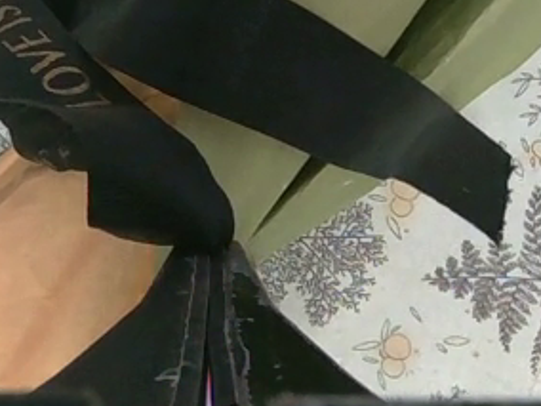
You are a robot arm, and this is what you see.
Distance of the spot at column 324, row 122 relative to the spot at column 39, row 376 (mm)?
77
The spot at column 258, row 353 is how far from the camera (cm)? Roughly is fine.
9
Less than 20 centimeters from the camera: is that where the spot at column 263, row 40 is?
Yes.
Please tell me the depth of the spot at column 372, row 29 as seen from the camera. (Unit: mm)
170
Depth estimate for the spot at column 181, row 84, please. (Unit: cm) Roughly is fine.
15
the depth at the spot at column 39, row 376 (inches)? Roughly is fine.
7
